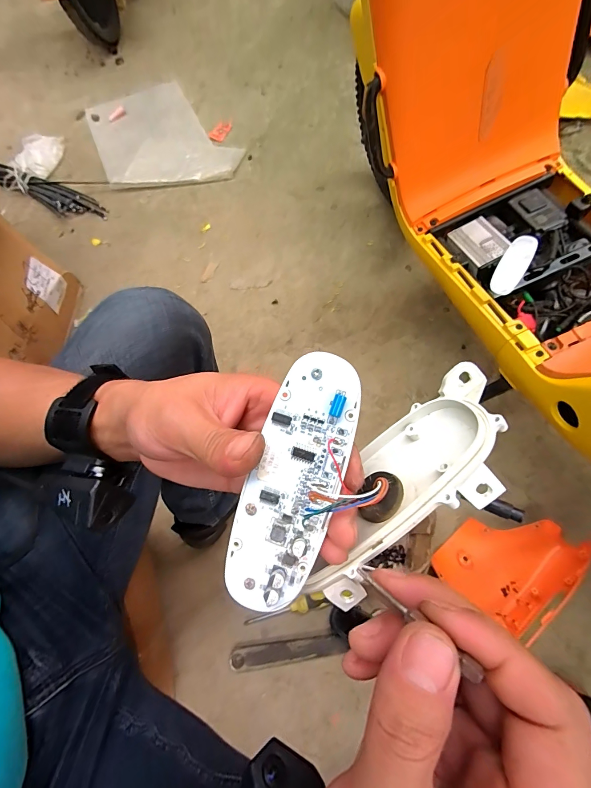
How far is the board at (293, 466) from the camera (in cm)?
15.1
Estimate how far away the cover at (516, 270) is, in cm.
55.6
